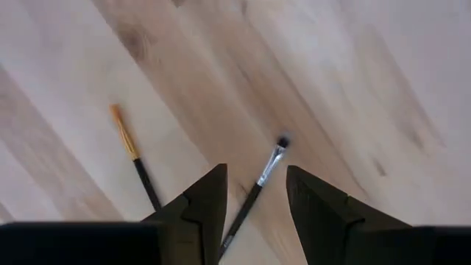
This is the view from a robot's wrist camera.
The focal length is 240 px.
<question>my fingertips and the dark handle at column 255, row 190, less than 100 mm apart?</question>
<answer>Yes</answer>
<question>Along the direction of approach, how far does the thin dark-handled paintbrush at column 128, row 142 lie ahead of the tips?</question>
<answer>66 mm</answer>
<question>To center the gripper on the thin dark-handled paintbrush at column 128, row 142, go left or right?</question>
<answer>Left</answer>
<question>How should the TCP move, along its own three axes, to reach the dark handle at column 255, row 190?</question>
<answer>Right 3 mm, down 40 mm, forward 48 mm</answer>
